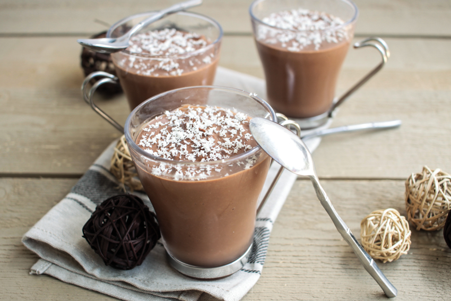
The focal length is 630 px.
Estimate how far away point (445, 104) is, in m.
0.55
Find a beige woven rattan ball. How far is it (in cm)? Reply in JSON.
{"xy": [124, 166], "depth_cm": 44.7}
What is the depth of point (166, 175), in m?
0.34
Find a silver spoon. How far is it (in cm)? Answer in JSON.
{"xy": [305, 166], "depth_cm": 34.9}
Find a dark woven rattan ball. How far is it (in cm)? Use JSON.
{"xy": [122, 231], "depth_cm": 37.3}
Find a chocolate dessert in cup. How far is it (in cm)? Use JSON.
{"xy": [200, 173], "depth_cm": 34.1}
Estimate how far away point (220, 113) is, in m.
0.39
